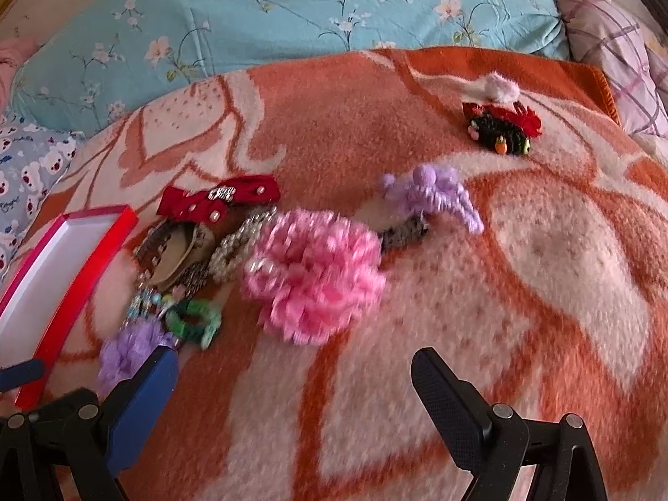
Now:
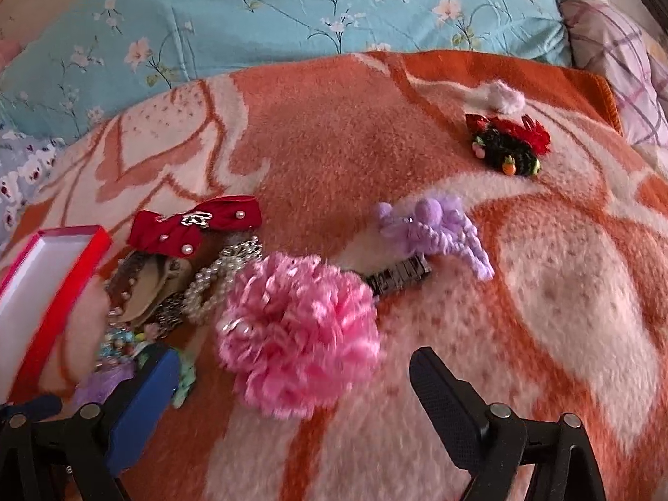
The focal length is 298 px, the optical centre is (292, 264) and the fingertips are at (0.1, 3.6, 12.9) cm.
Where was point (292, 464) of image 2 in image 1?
[309, 388]
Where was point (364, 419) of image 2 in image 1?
[374, 344]
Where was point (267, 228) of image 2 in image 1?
[285, 201]
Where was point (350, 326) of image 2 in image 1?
[360, 259]
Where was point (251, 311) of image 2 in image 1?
[274, 256]
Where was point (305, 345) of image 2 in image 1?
[322, 273]
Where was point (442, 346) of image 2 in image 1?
[440, 287]
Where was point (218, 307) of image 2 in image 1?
[242, 263]
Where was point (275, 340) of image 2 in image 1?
[296, 273]
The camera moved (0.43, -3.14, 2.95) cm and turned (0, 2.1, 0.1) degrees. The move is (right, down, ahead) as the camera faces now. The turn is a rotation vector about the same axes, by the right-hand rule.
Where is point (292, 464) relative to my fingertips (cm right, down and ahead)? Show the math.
Same point in image 1: (309, 388)
Lens distortion: too large to triangulate
Estimated depth ≈ 12.2 cm
Right of the camera ≈ 0.0 cm
Down from the camera ≈ 9.8 cm
From the fingertips = (right, down, depth) − fingertips = (0.0, 9.8, 12.2) − (0.1, 3.6, 12.9) = (-0.1, 6.2, -0.7) cm
Between the fingers? no
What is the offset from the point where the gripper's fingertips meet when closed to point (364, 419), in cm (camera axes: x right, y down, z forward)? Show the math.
Same point in image 1: (374, 344)
Lens distortion: too large to triangulate
Estimated depth ≈ 12.9 cm
Right of the camera ≈ 3.5 cm
Down from the camera ≈ 7.6 cm
From the fingertips = (right, down, depth) − fingertips = (3.5, 7.6, 12.9) − (0.1, 3.6, 12.9) = (3.4, 4.0, 0.0) cm
Between the fingers? no
